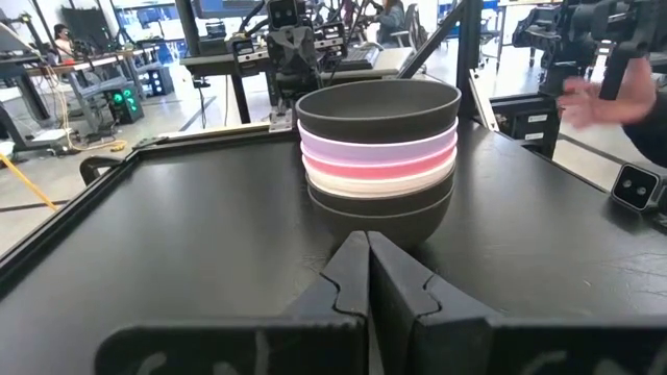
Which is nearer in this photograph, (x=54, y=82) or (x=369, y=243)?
(x=369, y=243)

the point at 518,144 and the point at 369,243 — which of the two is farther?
the point at 518,144

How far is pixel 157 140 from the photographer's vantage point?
791 mm

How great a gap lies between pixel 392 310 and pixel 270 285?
28.7 centimetres

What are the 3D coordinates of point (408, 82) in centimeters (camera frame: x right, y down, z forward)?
(7.7, -11.7, 36.3)

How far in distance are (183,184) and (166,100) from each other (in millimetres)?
5789

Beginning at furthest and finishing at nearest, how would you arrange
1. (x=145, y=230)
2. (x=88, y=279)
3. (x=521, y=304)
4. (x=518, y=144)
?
1. (x=518, y=144)
2. (x=145, y=230)
3. (x=88, y=279)
4. (x=521, y=304)

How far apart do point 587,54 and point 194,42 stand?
1229 millimetres

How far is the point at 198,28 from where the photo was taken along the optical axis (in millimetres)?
1250

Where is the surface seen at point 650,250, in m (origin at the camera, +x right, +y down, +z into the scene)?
(0.309, 0.058, 0.329)

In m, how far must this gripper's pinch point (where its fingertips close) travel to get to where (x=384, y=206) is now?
0.18

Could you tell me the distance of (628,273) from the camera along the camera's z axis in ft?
1.00

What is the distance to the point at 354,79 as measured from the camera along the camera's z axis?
1.10 metres

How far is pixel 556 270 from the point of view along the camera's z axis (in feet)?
1.05

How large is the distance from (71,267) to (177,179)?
0.777ft

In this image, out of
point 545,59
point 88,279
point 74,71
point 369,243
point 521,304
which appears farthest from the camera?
point 74,71

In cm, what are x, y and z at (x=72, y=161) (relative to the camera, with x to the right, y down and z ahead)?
(-295.4, -32.9, 374.4)

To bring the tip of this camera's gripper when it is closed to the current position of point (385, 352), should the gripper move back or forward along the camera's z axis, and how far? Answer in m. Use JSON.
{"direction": "back", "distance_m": 0.027}

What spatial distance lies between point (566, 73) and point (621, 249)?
59.3 centimetres

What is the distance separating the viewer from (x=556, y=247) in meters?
0.35

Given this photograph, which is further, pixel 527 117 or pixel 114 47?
pixel 114 47

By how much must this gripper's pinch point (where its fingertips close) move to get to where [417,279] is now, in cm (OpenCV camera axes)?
(0.7, 0.0, -3.8)

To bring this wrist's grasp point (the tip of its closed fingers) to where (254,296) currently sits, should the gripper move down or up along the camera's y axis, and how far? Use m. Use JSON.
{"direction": "down", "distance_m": 0.084}

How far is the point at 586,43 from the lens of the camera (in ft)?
2.30

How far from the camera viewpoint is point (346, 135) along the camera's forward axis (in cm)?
26.5

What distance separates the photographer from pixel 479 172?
51.5 cm

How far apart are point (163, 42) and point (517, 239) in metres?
5.93
